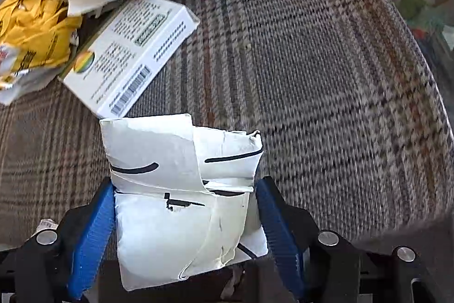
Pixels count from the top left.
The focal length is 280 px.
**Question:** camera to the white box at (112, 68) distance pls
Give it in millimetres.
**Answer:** The camera is 184 millimetres from the white box at (112, 68).

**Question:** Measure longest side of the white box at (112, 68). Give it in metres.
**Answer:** About 0.093 metres, I think.

